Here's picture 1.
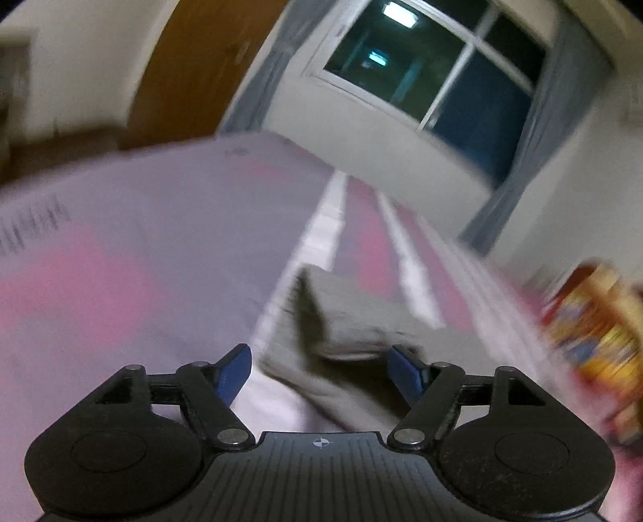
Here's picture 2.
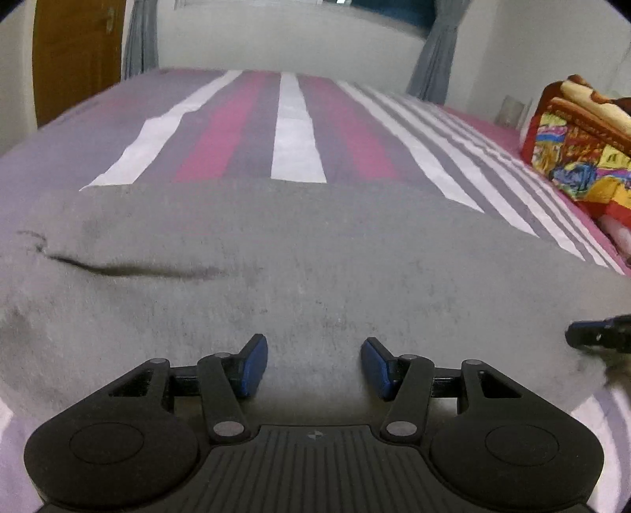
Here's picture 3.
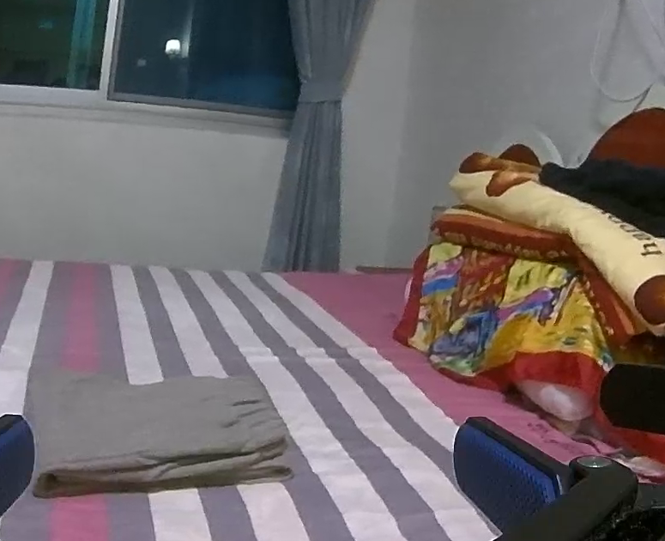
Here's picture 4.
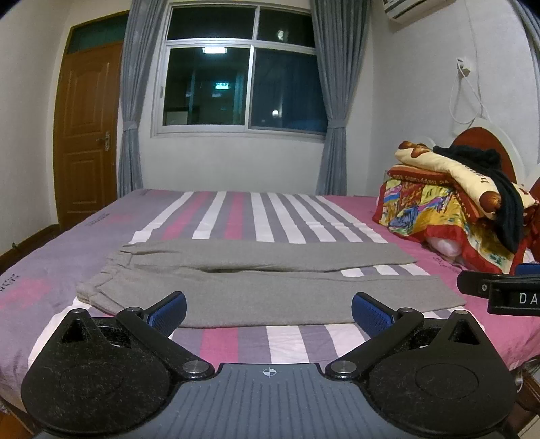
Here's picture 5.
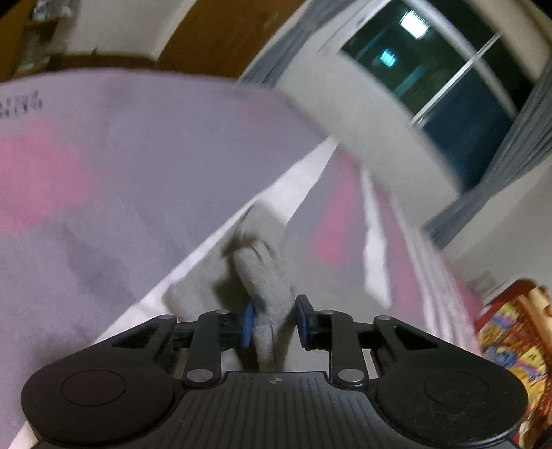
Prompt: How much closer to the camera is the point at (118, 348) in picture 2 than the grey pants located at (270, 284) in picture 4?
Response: 0.403 meters

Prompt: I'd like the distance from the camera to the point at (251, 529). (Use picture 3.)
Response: 0.584 meters

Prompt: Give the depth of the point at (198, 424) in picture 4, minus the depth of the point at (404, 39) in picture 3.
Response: -2.522 meters

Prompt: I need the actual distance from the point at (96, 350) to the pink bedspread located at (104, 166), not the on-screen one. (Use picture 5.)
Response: 0.165 meters

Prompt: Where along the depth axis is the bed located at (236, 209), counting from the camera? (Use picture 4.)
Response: 1.124 meters

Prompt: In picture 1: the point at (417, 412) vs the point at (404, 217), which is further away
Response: the point at (404, 217)

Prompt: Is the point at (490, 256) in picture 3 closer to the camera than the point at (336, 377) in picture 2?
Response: no

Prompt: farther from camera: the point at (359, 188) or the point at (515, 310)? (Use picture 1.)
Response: the point at (359, 188)

